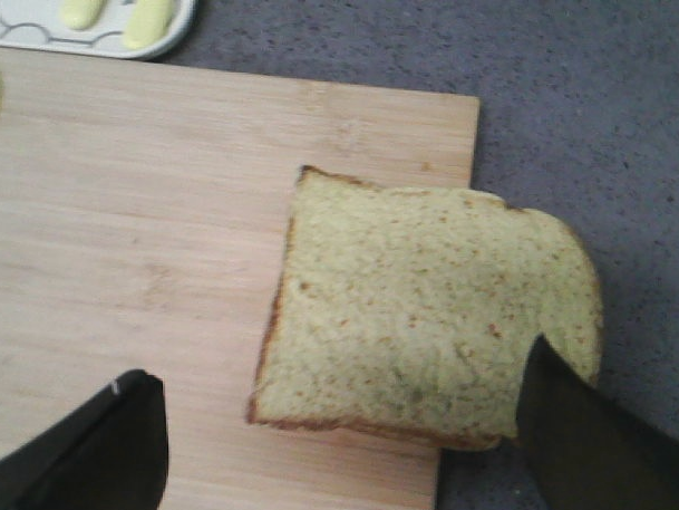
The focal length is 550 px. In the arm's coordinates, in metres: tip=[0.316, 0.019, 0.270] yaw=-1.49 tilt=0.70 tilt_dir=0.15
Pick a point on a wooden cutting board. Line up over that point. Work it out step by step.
Wooden cutting board: pixel (135, 183)
Going straight down, the gripper lands at: (361, 426)
Gap right in the image ≈ -0.111 m
Gap up in the image ≈ 0.122 m
Image right, in the arm's axes = (cos(yaw), sin(yaw)) = (cos(-1.49), sin(-1.49)) = (0.081, -0.997)
Image up, in the arm's axes = (-sin(yaw), cos(yaw)) = (0.997, 0.081)
Move = gap right × image right + gap up × image up = -0.111 × (0.081, -0.997) + 0.122 × (0.997, 0.081) = (0.113, 0.121) m
New position = tip + move = (0.316, 0.019) + (0.113, 0.121) = (0.429, 0.140) m
Distance to move = √(0.113² + 0.121²) = 0.166 m
Lined up already (within 0.02 m)? 0.166 ≥ 0.02, so no
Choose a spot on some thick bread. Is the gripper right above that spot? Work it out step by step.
Thick bread: pixel (415, 300)
Going straight down, the gripper lands at: (361, 426)
Gap right in the image ≈ 0.026 m
Gap up in the image ≈ 0.053 m
Image right, in the arm's axes = (cos(yaw), sin(yaw)) = (cos(-1.49), sin(-1.49)) = (0.081, -0.997)
Image up, in the arm's axes = (-sin(yaw), cos(yaw)) = (0.997, 0.081)
Move = gap right × image right + gap up × image up = 0.026 × (0.081, -0.997) + 0.053 × (0.997, 0.081) = (0.055, -0.022) m
New position = tip + move = (0.316, 0.019) + (0.055, -0.022) = (0.371, -0.003) m
Distance to move = √(0.055² + (-0.022)²) = 0.059 m
Lined up (within 0.02 m)? 0.059 ≥ 0.02, so no
